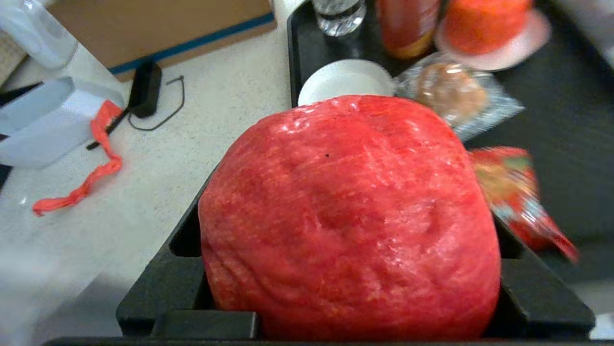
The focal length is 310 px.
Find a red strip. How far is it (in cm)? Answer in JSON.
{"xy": [114, 165], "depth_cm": 39.6}
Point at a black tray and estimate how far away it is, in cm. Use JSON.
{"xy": [551, 96], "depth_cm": 29.7}
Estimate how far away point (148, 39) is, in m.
0.44
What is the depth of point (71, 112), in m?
0.41
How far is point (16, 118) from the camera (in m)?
0.46
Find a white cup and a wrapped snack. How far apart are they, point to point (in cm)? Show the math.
White cup: at (345, 80), depth: about 37.0 cm
Wrapped snack: at (450, 92), depth: about 28.9 cm
Offset in the image plane: about 9.5 cm
Depth offset = 37.0 - 28.9 = 8.1 cm
Total distance = sqrt(offset in the image plane^2 + depth offset^2) = sqrt(9.5^2 + 8.1^2) = 12.5 cm
